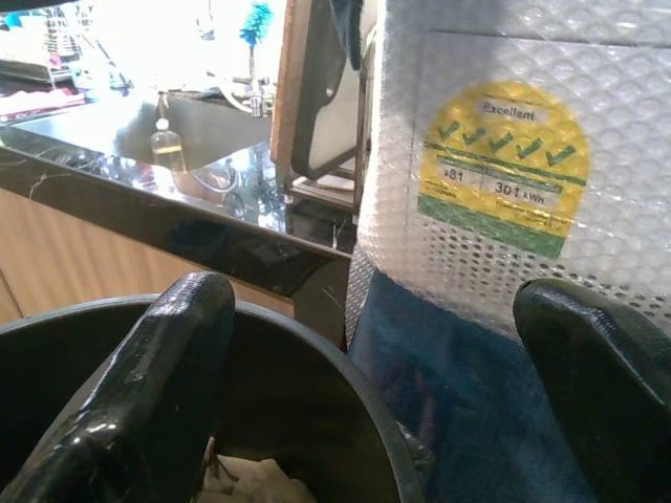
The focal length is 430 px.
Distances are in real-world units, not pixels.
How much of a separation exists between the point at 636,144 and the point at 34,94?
1.347m

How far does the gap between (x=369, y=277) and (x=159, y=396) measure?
1.161ft

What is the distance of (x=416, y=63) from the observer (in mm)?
213

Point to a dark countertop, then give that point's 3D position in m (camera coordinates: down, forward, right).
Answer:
[156, 200], at (-0.076, 0.630, -0.264)

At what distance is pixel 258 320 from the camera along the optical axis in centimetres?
26.0

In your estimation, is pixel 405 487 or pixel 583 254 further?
pixel 583 254

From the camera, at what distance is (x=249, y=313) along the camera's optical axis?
26.2 centimetres

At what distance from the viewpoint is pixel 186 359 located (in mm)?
69

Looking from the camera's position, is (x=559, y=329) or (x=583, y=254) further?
(x=583, y=254)

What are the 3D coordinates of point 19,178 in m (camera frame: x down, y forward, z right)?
(-0.145, 0.830, -0.619)

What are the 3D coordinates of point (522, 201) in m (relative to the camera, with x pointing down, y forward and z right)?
(-0.026, 0.214, 0.096)

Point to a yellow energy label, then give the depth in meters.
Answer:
(500,168), 0.212 meters

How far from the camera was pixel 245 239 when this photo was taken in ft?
1.813

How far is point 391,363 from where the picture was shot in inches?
14.22

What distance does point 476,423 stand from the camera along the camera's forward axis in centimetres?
31.8

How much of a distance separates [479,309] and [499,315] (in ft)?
0.043

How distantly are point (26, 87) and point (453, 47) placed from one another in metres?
1.364

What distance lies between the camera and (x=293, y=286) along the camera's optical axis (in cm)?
54.1

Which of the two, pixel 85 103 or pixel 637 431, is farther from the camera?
pixel 85 103
